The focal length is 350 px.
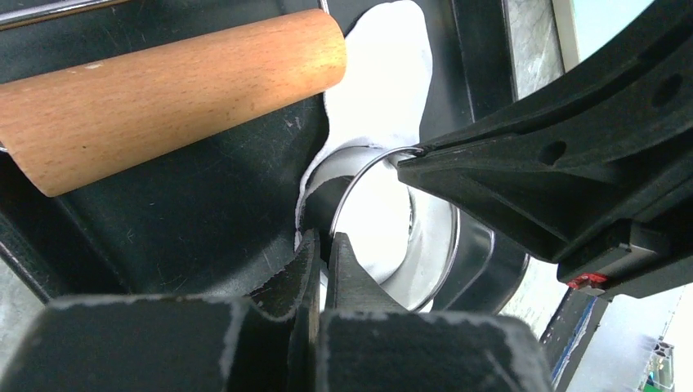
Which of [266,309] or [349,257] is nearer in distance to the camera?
[266,309]

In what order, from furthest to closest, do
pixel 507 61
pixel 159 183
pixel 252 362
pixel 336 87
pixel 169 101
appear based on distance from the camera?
1. pixel 507 61
2. pixel 336 87
3. pixel 159 183
4. pixel 169 101
5. pixel 252 362

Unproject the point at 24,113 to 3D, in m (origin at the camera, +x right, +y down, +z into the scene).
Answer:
(-0.077, -0.020, 0.083)

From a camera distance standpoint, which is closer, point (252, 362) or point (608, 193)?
point (252, 362)

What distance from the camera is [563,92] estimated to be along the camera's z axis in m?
0.12

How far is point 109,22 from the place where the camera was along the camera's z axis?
4.43 inches

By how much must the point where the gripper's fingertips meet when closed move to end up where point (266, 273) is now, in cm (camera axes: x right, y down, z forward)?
(-3.0, 1.8, 1.3)

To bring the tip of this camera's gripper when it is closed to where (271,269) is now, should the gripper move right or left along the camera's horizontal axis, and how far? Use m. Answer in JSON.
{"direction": "left", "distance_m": 0.028}

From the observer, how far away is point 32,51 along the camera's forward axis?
0.10 metres

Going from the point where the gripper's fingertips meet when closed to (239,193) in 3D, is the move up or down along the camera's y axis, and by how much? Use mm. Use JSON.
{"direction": "up", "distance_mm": 20}

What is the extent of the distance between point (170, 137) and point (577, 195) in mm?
142

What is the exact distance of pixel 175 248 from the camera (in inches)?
5.39

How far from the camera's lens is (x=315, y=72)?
0.13m

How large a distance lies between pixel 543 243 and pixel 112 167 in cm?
16.2

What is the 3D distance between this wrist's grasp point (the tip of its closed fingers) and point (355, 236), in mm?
25

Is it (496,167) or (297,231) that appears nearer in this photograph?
(496,167)

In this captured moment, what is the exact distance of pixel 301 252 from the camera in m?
0.12

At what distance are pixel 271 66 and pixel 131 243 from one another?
0.08 meters

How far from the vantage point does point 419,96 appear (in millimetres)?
195

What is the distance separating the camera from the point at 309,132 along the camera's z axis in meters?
0.16

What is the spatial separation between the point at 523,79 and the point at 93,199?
0.905 feet

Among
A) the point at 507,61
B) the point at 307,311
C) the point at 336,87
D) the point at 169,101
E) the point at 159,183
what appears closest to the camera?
the point at 307,311

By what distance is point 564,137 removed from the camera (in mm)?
108

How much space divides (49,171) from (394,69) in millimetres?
148

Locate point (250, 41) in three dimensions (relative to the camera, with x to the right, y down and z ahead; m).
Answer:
(-0.031, -0.051, 0.114)

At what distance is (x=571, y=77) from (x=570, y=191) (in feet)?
0.14

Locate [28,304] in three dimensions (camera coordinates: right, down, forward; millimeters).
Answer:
(-103, 34, 113)
